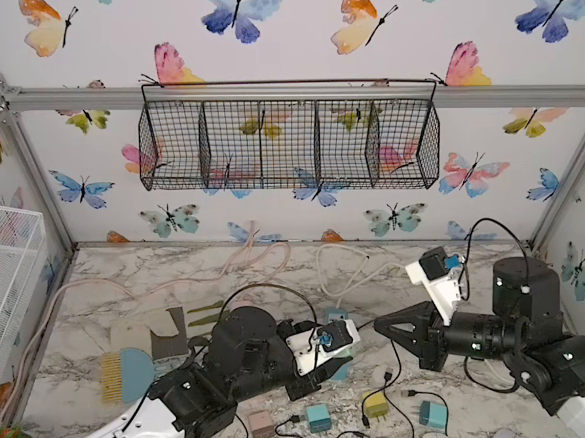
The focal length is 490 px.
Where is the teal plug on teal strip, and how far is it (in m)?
(436, 415), 0.929 m
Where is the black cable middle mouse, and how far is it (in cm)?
(357, 433), 92.0 cm
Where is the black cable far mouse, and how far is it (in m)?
(385, 377), 0.997 m
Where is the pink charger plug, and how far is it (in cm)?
(261, 423), 91.5 cm
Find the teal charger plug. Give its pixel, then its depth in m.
(320, 417), 0.926 m
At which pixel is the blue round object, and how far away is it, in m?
(126, 375), 0.992 m
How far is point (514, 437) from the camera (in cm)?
89.9
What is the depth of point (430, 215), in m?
1.211
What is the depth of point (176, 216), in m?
1.214
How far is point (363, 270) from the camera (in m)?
1.177
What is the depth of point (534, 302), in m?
0.538
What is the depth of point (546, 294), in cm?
54.0
